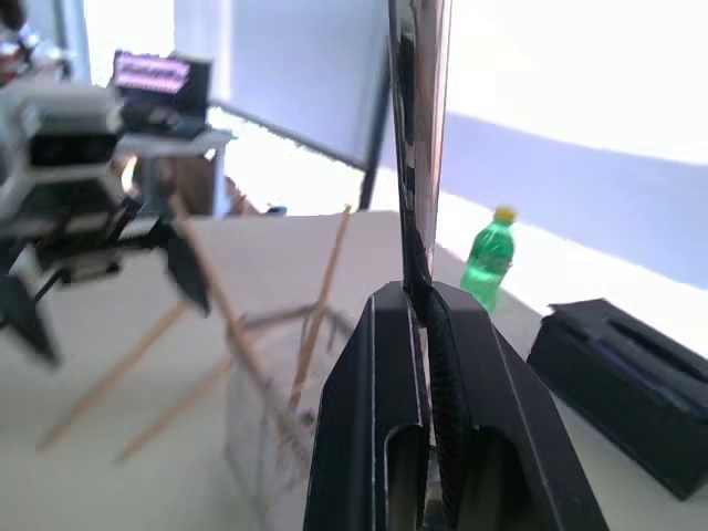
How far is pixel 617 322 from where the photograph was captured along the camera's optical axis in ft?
1.763

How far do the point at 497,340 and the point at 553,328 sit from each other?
0.523m

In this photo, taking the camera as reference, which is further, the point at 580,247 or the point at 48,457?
the point at 580,247

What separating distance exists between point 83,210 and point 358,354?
246mm

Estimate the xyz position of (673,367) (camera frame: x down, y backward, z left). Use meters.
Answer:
(0.113, -0.472, -0.354)

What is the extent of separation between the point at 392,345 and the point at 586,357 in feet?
1.720

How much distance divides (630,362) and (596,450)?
10.2 centimetres

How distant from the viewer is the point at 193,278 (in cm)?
27.1

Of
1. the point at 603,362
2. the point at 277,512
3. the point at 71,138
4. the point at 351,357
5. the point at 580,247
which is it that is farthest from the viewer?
the point at 580,247

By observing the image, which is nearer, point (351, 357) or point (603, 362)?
point (351, 357)

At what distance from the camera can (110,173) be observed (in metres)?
0.253

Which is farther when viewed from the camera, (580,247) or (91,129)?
(580,247)

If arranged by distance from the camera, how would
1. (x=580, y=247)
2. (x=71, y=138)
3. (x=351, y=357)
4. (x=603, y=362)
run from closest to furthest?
(x=351, y=357) < (x=71, y=138) < (x=603, y=362) < (x=580, y=247)

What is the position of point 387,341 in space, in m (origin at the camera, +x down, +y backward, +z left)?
(0.012, -0.070, -0.006)

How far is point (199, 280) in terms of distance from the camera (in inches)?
10.65

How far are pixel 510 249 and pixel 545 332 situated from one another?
0.164 metres

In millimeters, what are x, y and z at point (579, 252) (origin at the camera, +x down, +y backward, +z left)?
(-24, -875, -463)

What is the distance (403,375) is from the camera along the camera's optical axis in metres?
0.064

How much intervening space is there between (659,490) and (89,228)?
549mm

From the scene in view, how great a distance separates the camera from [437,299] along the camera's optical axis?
8.3 cm

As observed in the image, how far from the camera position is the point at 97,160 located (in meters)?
0.242

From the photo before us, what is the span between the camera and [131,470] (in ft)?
1.145

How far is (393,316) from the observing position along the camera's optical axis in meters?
0.075
